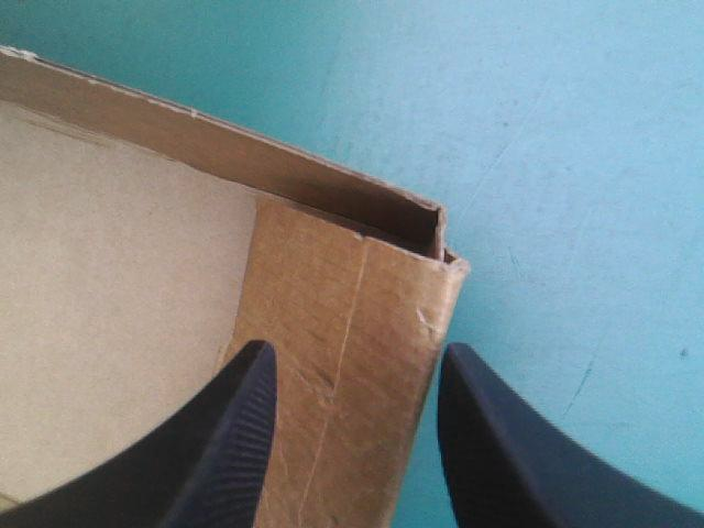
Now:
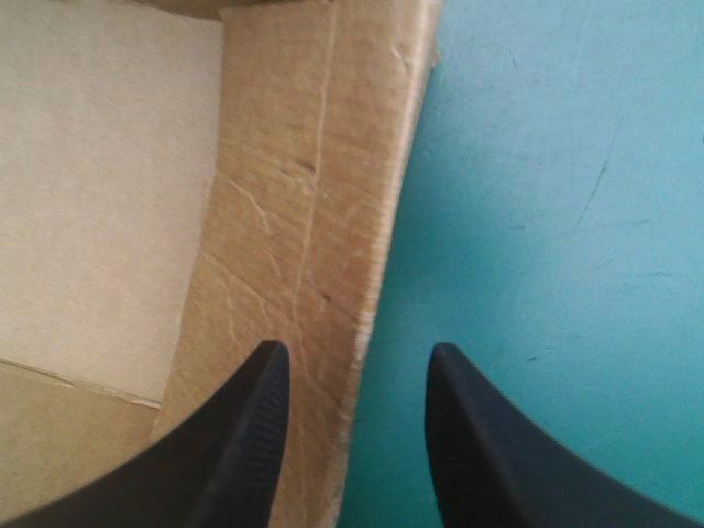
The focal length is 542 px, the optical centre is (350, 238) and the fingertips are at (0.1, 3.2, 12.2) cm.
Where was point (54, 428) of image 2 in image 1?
out of view
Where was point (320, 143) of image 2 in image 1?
[341, 364]
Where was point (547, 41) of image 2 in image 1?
[543, 243]
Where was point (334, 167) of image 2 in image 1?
[353, 394]
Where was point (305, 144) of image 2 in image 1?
[326, 358]
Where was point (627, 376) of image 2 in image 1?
out of view
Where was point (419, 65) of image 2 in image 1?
[441, 332]
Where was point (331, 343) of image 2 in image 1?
out of view
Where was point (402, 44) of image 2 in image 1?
[426, 310]
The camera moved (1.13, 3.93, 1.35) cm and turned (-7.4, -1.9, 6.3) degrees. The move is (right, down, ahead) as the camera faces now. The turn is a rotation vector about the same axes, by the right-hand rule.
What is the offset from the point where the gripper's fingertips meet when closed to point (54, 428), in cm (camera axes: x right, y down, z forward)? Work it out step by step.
Same point in image 1: out of view, so can't triangulate
Depth ≈ 23.2 cm
Right of the camera ≈ -12.5 cm
Down from the camera ≈ 8.0 cm
From the fingertips = (right, down, depth) − fingertips = (-12.5, 8.0, 23.2) − (0.1, 3.2, 12.2) = (-12.6, 4.8, 11.0) cm
Between the fingers? no
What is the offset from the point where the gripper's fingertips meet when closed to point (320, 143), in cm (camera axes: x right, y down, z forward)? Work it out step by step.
Same point in image 1: (341, 364)
Lens distortion: small
Corrected for the turn = (341, 364) rotated by (7.4, 1.9, -6.3) degrees = (369, 291)
Disparity in y = 291 − 143 = 148 px
Pixels from centre = 291 − 238 = 53 px
Depth = (focal length × move down − pixels from centre × move ahead) ÷ disparity = (542 × 3.93 − 53 × 1.35) ÷ 148 = (2130.06 − 71.55) ÷ 148 = 2058.51 ÷ 148 = 13.9 cm
Right of the camera = (x − centre x) × depth ÷ focal length = (320 − 350) × 13.9 ÷ 542 = -0.8 cm
Down from the camera = (y − centre y) × depth ÷ focal length = (143 − 238) × 13.9 ÷ 542 = -2.4 cm
From the fingertips = (right, down, depth) − fingertips = (-0.8, -2.4, 13.9) − (0.1, 3.2, 12.2) = (-0.9, -5.6, 1.7) cm
Between the fingers? no
